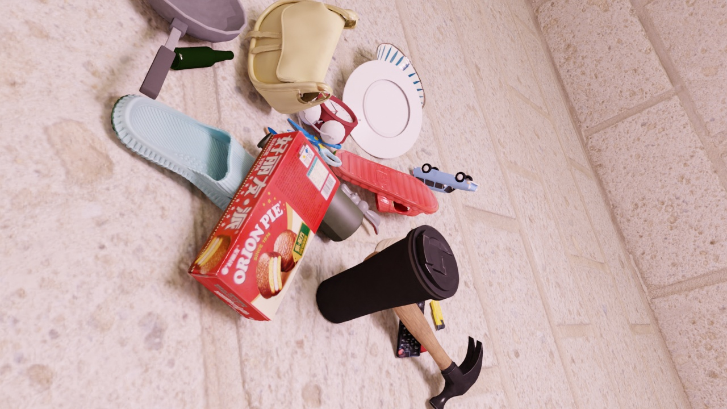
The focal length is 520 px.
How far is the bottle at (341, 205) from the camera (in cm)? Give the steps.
Edges: (262, 139), (353, 234)
Physical span: about 21.2 cm
Span in pixels = sqrt((353 - 262)^2 + (234 - 139)^2) = 132 px
Distance from the camera = focal length * physical span / span in pixels = 520 * 21.2 / 132 = 83.5 cm
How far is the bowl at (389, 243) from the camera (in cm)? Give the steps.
Edges: (379, 241), (430, 305)
Physical span: about 15.3 cm
Span in pixels = sqrt((430 - 379)^2 + (305 - 241)^2) = 82 px
Distance from the camera = focal length * physical span / span in pixels = 520 * 15.3 / 82 = 97.0 cm
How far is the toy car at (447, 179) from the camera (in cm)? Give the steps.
Edges: (411, 171), (477, 188)
Physical span: about 15.3 cm
Span in pixels = sqrt((477 - 411)^2 + (188 - 171)^2) = 68 px
Distance from the camera = focal length * physical span / span in pixels = 520 * 15.3 / 68 = 117.0 cm
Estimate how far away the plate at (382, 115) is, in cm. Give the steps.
Edges: (382, 60), (382, 158)
Physical span: about 20.8 cm
Span in pixels = 158 - 60 = 98 px
Distance from the camera = focal length * physical span / span in pixels = 520 * 20.8 / 98 = 110.4 cm
